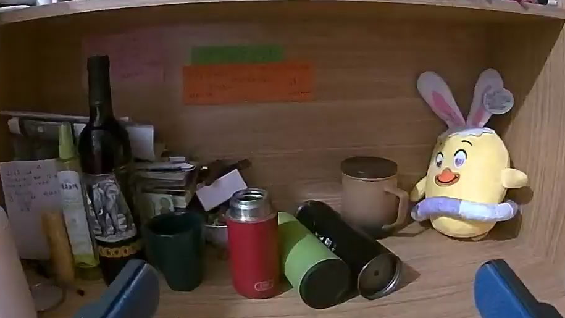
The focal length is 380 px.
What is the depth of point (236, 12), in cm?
45.0
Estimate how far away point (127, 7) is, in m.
0.336
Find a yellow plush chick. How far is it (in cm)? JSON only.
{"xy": [470, 175], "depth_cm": 53.8}
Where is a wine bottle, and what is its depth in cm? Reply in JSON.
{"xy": [102, 147], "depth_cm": 39.5}
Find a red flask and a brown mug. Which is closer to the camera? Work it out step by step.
Red flask: at (254, 242), depth ≈ 42.0 cm
Brown mug: at (373, 205), depth ≈ 57.5 cm
Comparison: 42.0 < 57.5
Answer: red flask
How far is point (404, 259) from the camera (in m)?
0.539
